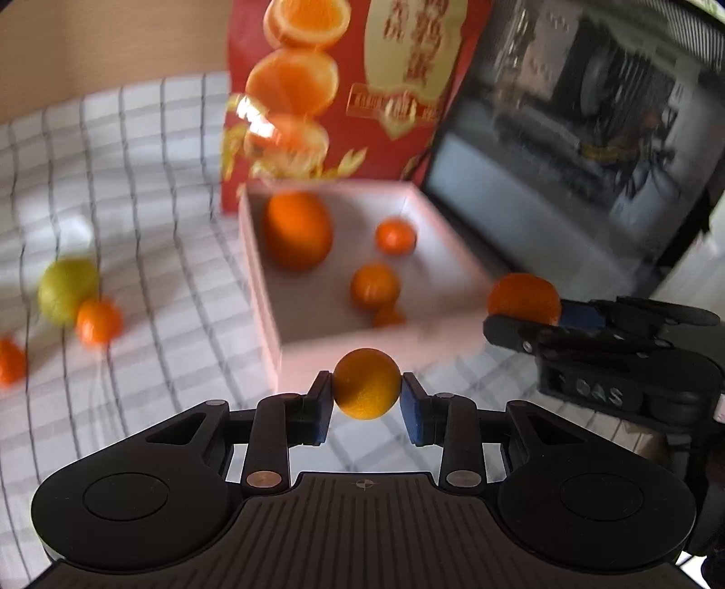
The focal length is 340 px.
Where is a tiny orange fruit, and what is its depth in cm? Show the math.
Pixel: (376, 285)
Edges: (350, 286), (400, 286)
Apparent span = 400 − 350 = 50 px
True span ≈ 4.5 cm
Depth = focal length × true span ÷ apparent span = 340 × 4.5 ÷ 50 = 30.6 cm
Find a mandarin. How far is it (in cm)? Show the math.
Pixel: (298, 225)
Edges: (298, 191), (298, 271)
Apparent span = 271 − 191 = 80 px
True span ≈ 7.5 cm
Depth = focal length × true span ÷ apparent span = 340 × 7.5 ÷ 80 = 31.9 cm
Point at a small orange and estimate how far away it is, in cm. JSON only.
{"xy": [99, 321], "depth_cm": 20.8}
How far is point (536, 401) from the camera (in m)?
0.292
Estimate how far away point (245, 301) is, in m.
0.297
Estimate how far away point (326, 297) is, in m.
0.320
